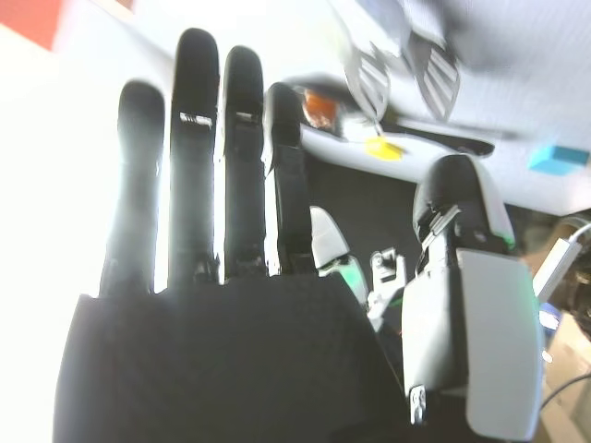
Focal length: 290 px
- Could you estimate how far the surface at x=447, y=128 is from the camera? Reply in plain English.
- Maybe 13.4 inches.
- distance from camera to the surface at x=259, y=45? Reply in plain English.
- About 10.9 inches from the camera.
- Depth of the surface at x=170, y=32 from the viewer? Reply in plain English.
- It's about 12.0 inches away.
